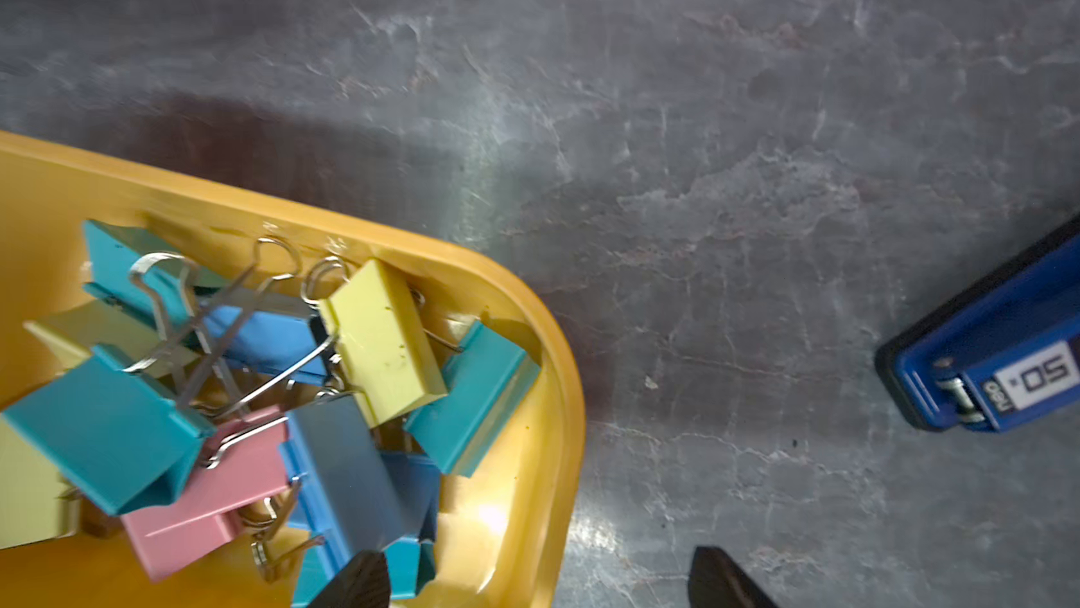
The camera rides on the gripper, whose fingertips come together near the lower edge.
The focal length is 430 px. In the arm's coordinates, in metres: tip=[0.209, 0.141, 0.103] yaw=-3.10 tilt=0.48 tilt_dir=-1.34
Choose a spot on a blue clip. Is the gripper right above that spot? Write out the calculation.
Blue clip: pixel (491, 374)
Spot straight below the gripper: (545, 522)
Gap right in the image: about -0.024 m
Gap up in the image: about 0.036 m
Image right, in the arm's axes = (cos(yaw), sin(yaw)) = (cos(-3.10), sin(-3.10)) = (-0.999, -0.042)
Image up, in the arm's axes = (-sin(yaw), cos(yaw)) = (0.042, -0.999)
Move = gap right * image right + gap up * image up = -0.024 * (-0.999, -0.042) + 0.036 * (0.042, -0.999) = (0.025, -0.035) m
New position = tip + move = (0.209, 0.141) + (0.025, -0.035) = (0.234, 0.106) m
Length of the move = sqrt(0.025^2 + (-0.035)^2) = 0.043 m
Lined up (within 0.02 m)? 0.043 >= 0.02, so no
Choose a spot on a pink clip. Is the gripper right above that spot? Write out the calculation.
Pink clip: pixel (178, 532)
Spot straight below the gripper: (545, 522)
Gap right in the image: about -0.151 m
Gap up in the image: about -0.025 m
Image right, in the arm's axes = (cos(yaw), sin(yaw)) = (cos(-3.10), sin(-3.10)) = (-0.999, -0.042)
Image up, in the arm's axes = (-sin(yaw), cos(yaw)) = (0.042, -0.999)
Move = gap right * image right + gap up * image up = -0.151 * (-0.999, -0.042) + (-0.025) * (0.042, -0.999) = (0.150, 0.031) m
New position = tip + move = (0.209, 0.141) + (0.150, 0.031) = (0.359, 0.172) m
Length of the move = sqrt(0.150^2 + 0.031^2) = 0.153 m
Lined up (within 0.02 m)? 0.153 >= 0.02, so no
